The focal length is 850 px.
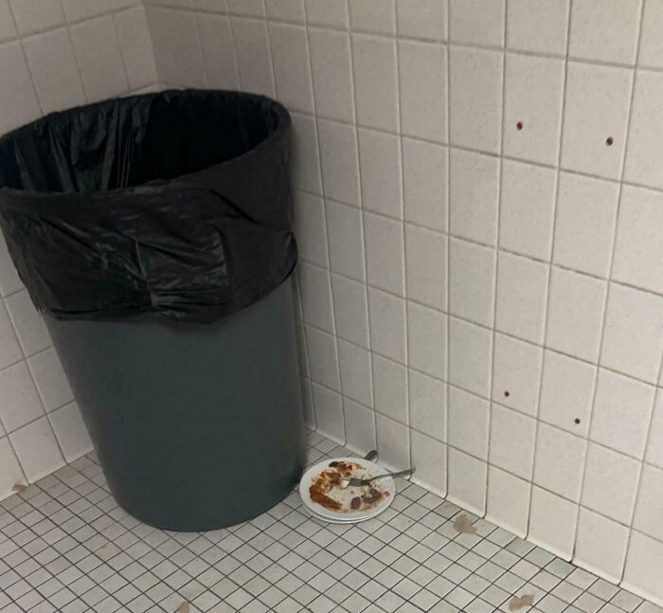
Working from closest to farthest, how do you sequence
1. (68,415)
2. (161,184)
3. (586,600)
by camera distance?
(161,184) < (586,600) < (68,415)

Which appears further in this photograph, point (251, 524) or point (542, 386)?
point (251, 524)

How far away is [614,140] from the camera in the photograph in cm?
100

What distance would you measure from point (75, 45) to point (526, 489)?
106 cm

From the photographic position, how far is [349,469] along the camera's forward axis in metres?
1.54

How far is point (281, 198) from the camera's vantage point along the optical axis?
1244 mm

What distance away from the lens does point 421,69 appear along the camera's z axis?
114 cm

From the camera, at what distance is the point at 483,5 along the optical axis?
3.41 feet

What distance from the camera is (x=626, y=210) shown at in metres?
1.03

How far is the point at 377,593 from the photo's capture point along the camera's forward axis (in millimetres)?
1316

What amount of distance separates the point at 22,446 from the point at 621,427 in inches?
42.0

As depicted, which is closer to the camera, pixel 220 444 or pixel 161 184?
pixel 161 184

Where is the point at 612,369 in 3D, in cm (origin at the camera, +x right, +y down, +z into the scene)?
(38, 8, 114)

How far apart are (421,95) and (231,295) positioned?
38 cm

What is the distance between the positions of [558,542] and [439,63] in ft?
2.52

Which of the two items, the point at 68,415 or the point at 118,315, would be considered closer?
the point at 118,315

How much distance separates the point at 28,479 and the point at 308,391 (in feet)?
1.83

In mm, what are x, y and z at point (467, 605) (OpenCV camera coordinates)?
(205, 452, 1281)

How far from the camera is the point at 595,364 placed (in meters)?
1.16

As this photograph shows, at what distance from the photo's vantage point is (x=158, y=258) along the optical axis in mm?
1117

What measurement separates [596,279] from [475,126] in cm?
26

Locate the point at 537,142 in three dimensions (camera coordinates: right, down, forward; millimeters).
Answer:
(260, -206, 1068)

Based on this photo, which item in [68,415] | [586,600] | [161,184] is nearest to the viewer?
[161,184]
